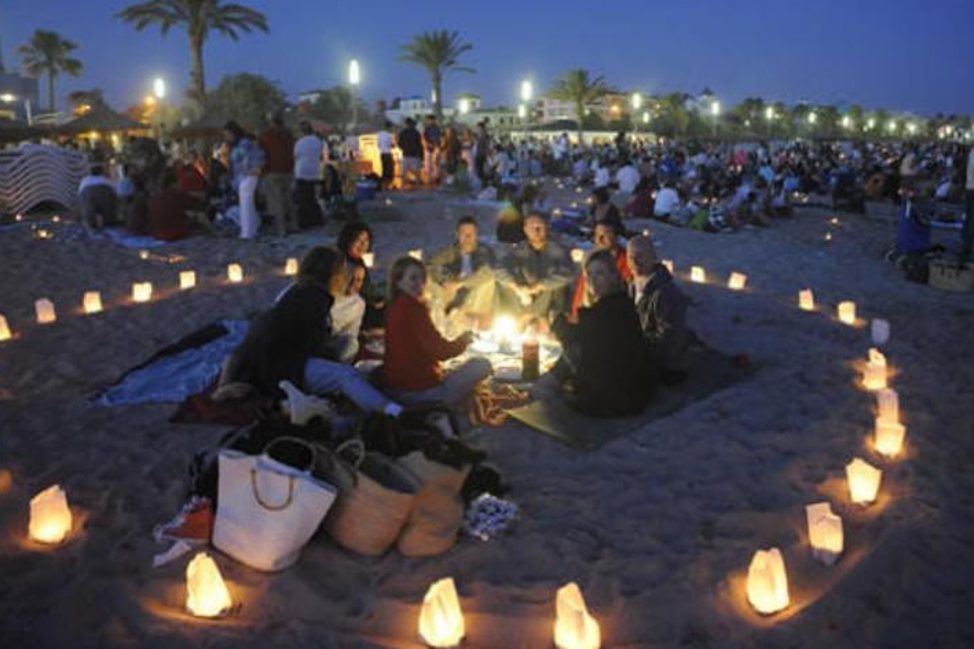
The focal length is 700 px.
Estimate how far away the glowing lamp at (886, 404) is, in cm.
442.2
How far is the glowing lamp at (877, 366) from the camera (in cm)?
539.1
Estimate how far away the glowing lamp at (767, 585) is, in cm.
290.8
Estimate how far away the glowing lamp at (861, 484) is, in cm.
373.8
